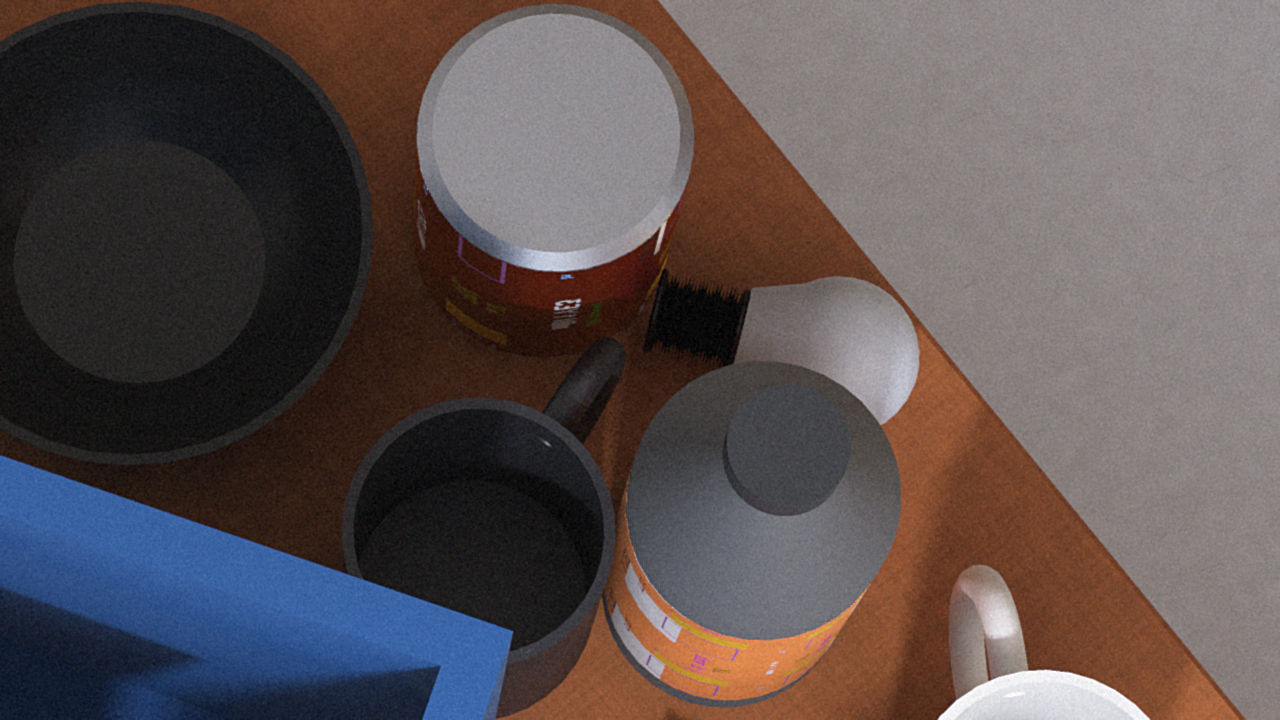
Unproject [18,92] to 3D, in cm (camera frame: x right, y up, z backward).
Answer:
(-17.7, 7.6, -121.3)

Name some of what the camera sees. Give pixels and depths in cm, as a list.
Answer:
- can [549, 178]: 112.8 cm
- mug [496, 519]: 121.4 cm

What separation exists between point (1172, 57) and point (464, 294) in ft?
2.763

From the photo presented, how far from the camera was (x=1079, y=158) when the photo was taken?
6.396 ft

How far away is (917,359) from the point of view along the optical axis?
1205mm

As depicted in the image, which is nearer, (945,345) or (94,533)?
(94,533)

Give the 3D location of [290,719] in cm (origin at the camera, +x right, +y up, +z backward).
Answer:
(-9.5, -9.8, -115.9)

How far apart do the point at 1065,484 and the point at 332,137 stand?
772 mm

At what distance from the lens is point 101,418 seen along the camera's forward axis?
1201 millimetres

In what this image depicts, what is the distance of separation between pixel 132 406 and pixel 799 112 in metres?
0.779

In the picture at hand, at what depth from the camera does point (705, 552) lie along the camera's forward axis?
1.062 m

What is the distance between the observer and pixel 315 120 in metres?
1.208

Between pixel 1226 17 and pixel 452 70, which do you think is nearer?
pixel 452 70

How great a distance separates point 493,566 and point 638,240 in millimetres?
129

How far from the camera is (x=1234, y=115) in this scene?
1.959 m

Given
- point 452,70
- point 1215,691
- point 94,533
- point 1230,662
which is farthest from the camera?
point 1230,662

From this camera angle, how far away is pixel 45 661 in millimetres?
1198

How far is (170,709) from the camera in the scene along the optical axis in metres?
1.197
